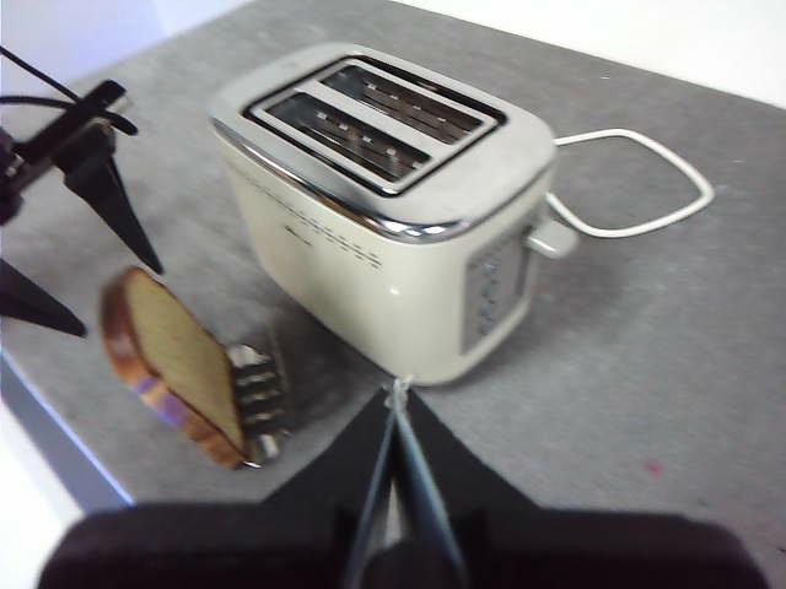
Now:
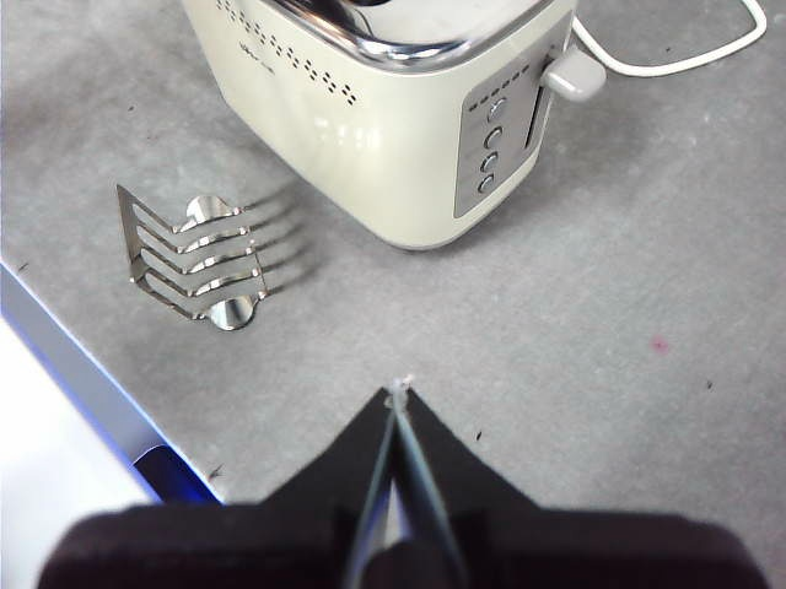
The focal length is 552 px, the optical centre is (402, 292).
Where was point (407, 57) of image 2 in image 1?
[420, 233]
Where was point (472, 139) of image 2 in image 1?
[472, 291]
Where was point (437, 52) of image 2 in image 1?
[444, 229]
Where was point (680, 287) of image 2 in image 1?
[667, 415]
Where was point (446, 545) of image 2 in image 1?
on the gripper
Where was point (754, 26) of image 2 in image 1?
[702, 194]
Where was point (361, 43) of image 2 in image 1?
[384, 223]
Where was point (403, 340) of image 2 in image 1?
hidden
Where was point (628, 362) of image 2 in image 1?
[629, 486]
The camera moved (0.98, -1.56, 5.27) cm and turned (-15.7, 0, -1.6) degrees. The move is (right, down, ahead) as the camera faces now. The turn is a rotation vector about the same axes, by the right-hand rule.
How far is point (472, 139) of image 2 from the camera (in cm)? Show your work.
Same point in image 1: (472, 291)
Lens distortion: small
With the camera's turn undone = (472, 291) rotated by (15.7, 0, 1.6) degrees = (477, 138)
Parallax in x = 477 - 472 = 5 px, too small to triangulate
Estimated depth: about 30.0 cm
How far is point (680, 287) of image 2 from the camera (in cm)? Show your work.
Same point in image 1: (667, 415)
Lens distortion: small
With the camera's turn undone = (667, 415) rotated by (15.7, 0, 1.6) degrees = (659, 269)
Parallax in x = 659 - 680 = -21 px
Pixels from centre = 659 - 402 = 257 px
Depth = (focal length * move right - pixels from centre * move ahead) / parallax = (552 * 0.98 - 257 * 5.27) / (-21) = (540.96 - 1354.39) / (-21) = -813.43 / (-21) = 38.7 cm
